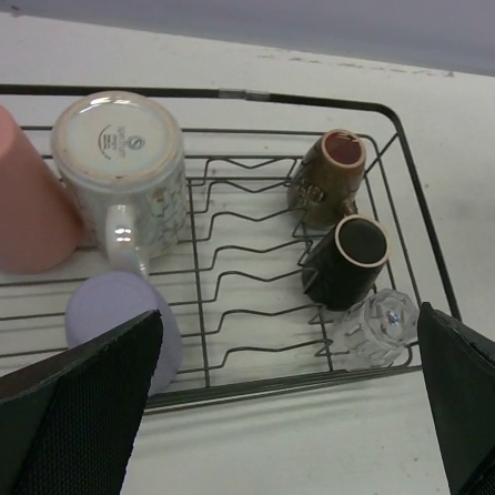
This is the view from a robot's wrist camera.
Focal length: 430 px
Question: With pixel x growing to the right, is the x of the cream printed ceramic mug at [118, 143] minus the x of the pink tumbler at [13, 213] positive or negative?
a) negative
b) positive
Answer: b

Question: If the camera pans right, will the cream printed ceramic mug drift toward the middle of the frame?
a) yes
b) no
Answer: b

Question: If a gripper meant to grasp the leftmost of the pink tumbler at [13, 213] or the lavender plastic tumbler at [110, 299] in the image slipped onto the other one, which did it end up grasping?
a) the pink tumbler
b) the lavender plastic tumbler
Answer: b

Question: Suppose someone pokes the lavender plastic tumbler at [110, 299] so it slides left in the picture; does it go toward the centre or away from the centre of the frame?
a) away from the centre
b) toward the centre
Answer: a

